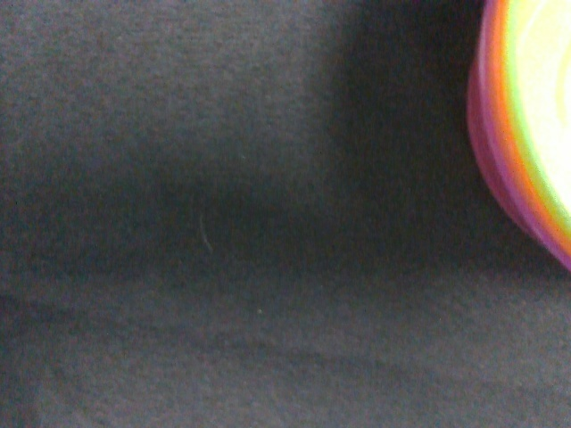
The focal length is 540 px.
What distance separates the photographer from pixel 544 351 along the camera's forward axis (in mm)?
162

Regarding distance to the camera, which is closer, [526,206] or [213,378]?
[526,206]

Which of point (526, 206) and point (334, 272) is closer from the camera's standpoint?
point (526, 206)

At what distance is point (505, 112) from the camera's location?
0.114 metres

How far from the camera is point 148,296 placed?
165 mm

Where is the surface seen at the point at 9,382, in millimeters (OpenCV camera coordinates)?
(-84, 51, 166)

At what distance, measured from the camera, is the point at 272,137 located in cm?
16.4

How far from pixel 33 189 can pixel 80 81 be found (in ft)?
0.117

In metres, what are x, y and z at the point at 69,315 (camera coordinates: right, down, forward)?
(-0.066, 0.030, 0.166)

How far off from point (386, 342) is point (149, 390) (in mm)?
73

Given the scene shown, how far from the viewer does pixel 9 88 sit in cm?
16.5

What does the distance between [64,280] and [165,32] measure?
81mm

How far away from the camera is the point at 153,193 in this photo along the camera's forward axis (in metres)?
0.165

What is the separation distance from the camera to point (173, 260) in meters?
0.165

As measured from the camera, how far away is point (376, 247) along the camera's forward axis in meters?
0.163

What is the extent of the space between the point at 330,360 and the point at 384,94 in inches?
3.22

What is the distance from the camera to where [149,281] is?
16.5 cm

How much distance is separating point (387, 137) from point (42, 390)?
129 millimetres

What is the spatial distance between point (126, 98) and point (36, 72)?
0.093ft

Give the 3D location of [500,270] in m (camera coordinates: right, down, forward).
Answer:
(0.063, 0.017, 0.162)

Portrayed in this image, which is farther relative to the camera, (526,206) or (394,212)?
(394,212)
